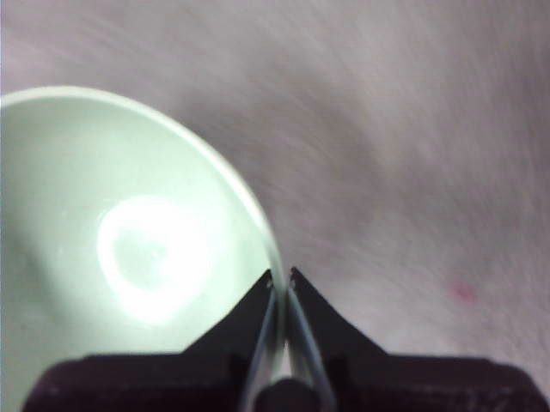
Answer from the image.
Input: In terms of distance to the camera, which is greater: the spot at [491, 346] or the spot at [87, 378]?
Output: spot at [491, 346]
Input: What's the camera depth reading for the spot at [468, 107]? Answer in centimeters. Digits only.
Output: 19.3
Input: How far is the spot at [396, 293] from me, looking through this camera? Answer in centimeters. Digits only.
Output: 19.2
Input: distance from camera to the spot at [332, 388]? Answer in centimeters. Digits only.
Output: 6.9
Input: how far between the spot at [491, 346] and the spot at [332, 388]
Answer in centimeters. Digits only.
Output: 14.3
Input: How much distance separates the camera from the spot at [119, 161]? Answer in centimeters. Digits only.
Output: 15.3
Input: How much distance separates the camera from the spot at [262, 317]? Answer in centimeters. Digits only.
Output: 9.6
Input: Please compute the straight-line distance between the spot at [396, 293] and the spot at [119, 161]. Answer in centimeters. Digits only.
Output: 14.1
